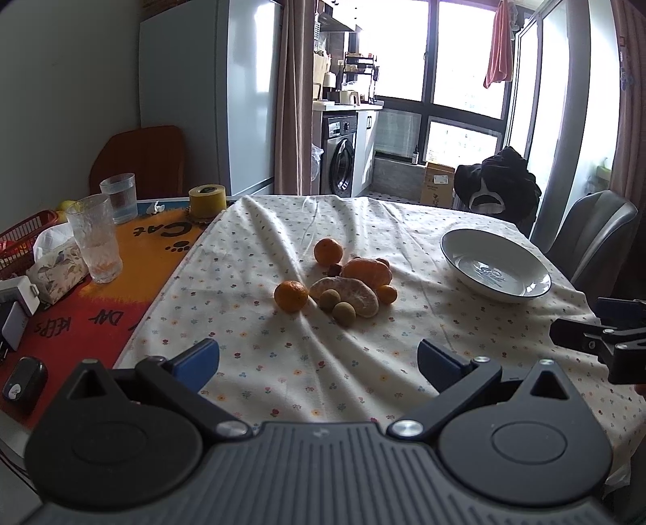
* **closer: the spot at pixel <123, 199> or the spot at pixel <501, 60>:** the spot at pixel <123, 199>
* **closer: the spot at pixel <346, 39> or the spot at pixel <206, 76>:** the spot at pixel <206, 76>
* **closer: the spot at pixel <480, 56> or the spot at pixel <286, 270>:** the spot at pixel <286, 270>
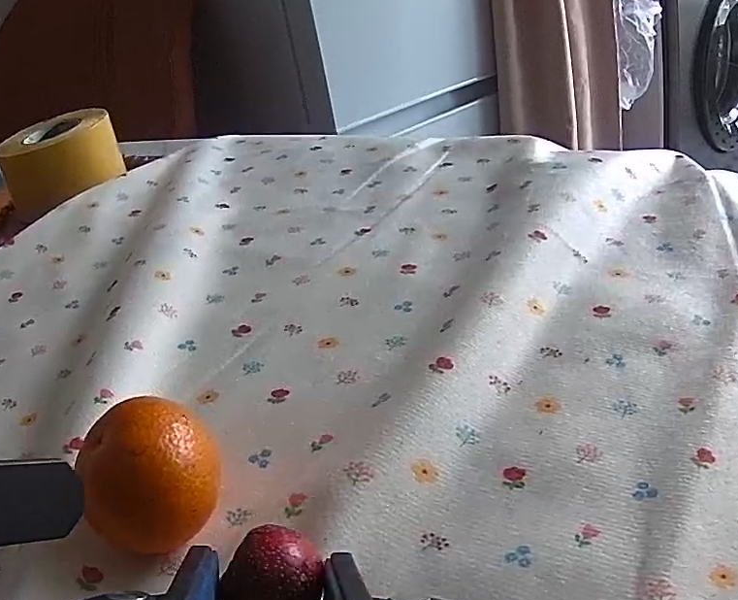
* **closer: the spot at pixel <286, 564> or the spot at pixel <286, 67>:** the spot at pixel <286, 564>
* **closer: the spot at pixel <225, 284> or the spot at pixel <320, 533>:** the spot at pixel <320, 533>
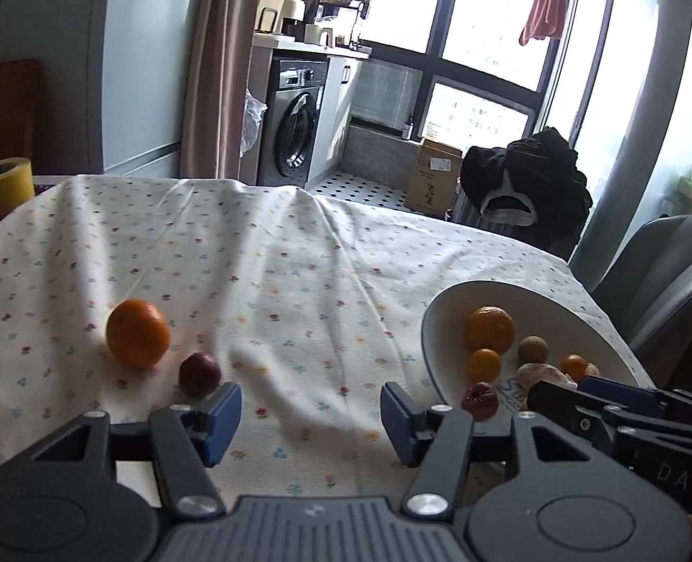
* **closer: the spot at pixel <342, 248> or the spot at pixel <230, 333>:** the spot at pixel <230, 333>
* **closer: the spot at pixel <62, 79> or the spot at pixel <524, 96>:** the spot at pixel <62, 79>
